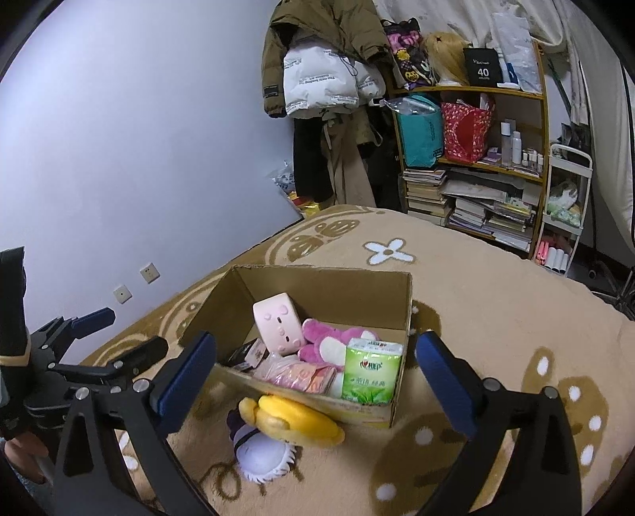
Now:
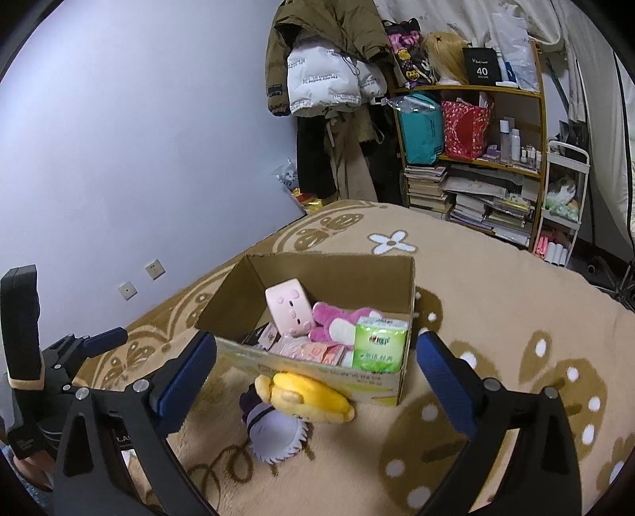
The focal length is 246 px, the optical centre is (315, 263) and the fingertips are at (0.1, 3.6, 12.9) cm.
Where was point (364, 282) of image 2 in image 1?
[358, 297]
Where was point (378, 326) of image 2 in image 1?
[369, 351]
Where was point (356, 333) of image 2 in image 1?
[346, 356]
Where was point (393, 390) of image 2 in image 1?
[385, 418]
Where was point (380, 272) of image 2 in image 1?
[374, 287]
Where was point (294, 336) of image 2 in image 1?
[283, 354]
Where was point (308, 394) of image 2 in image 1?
[294, 421]
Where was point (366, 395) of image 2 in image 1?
[357, 419]
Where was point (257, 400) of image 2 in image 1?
[242, 422]
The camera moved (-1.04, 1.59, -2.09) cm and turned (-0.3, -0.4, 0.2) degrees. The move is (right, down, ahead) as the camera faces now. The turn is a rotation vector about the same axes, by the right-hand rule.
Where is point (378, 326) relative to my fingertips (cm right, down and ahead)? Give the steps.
Same point in image 1: (369, 351)
Lens distortion: too large to triangulate
Depth by eye: about 23.3 cm
Right of the camera: about 6.2 cm
Down from the camera: about 6.3 cm
Offset = (right, down, depth) - fingertips = (6.2, 6.3, 23.3) - (0.1, 3.6, 12.9) = (6.1, 2.7, 10.4) cm
Would closing now pinch that exact spot? no
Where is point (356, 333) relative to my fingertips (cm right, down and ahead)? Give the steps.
Same point in image 1: (346, 356)
Lens distortion: too large to triangulate
Depth by eye: about 24.2 cm
Right of the camera: about 4.2 cm
Down from the camera: about 7.2 cm
Offset = (right, down, depth) - fingertips = (4.2, 7.2, 24.2) - (0.1, 3.6, 12.9) = (4.1, 3.6, 11.3) cm
Would closing now pinch that exact spot? no
